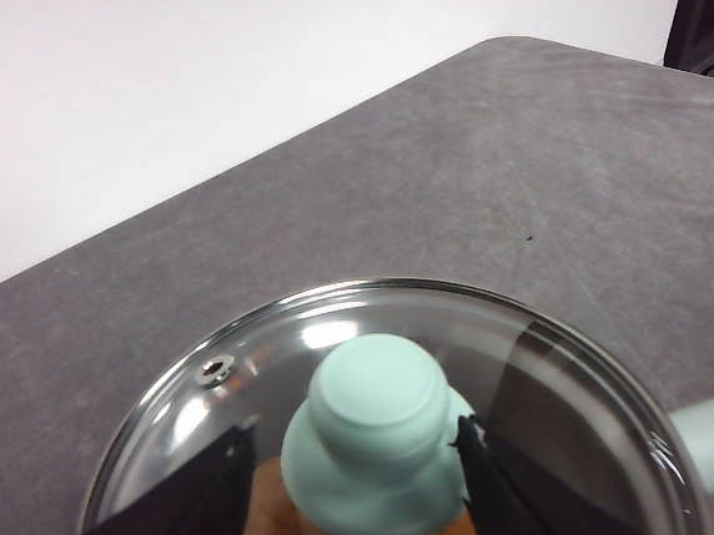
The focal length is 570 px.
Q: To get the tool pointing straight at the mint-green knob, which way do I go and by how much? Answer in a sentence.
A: The lateral and vertical move bringing the gripper in line with the mint-green knob is 0.2 centimeters right and 0.7 centimeters up.
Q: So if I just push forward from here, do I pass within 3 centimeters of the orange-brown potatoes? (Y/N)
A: N
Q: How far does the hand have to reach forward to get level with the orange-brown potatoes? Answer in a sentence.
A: The forward distance from the fingertips along the tool axis to the orange-brown potatoes is 1.7 centimeters.
